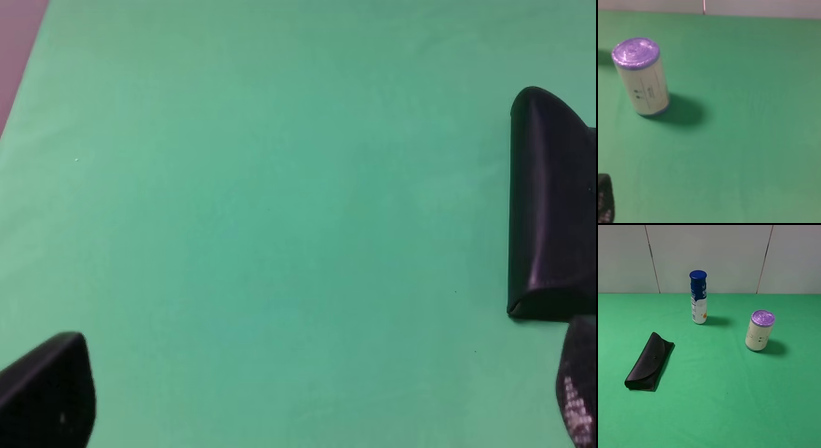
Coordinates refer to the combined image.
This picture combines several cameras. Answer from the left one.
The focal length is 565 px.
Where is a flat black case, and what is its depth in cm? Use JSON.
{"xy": [550, 215], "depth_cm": 34.9}
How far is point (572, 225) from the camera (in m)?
0.346
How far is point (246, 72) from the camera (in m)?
0.480
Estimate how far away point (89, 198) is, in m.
0.413
